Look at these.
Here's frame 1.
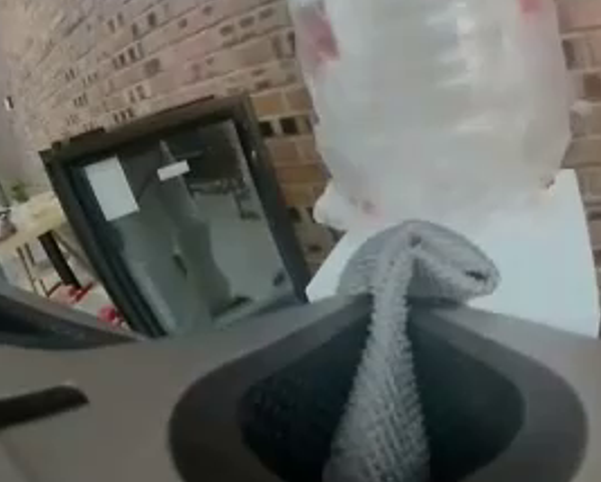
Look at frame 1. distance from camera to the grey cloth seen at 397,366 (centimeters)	9.8
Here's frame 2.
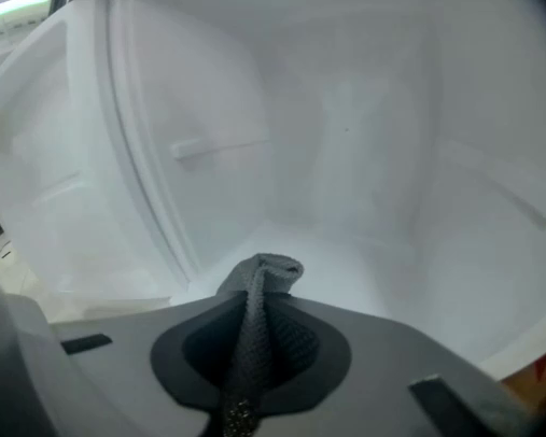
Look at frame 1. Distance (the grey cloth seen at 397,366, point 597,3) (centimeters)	55.3
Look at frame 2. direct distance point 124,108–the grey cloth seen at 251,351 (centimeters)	18.0
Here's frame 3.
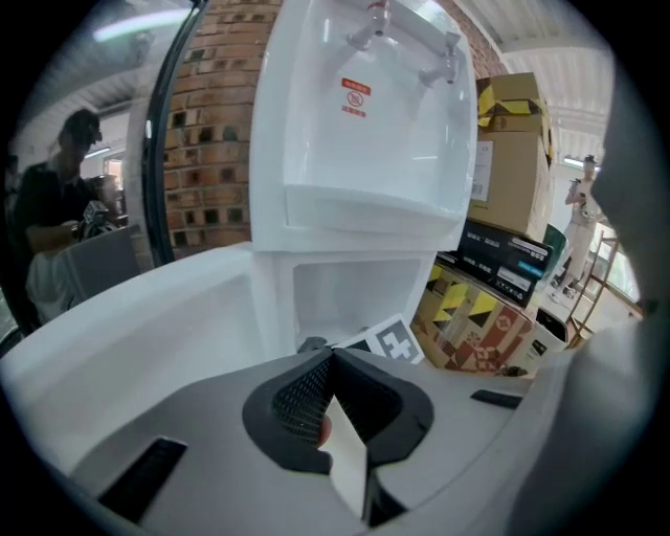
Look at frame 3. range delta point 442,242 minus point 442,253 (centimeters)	-28.4
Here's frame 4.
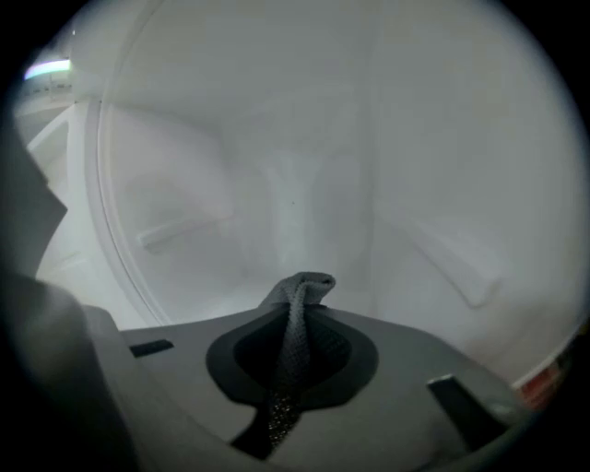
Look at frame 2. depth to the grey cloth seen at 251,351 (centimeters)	7.9
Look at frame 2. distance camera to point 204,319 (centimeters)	6.3
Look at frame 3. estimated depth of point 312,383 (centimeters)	7.6
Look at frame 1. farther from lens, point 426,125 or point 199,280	point 199,280
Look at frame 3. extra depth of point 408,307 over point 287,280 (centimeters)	12.9
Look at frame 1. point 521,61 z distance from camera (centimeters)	21.9
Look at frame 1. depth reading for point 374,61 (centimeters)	25.1
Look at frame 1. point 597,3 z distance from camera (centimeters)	27.8
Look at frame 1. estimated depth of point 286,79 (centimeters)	64.9
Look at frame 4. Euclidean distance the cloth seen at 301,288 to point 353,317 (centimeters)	4.4
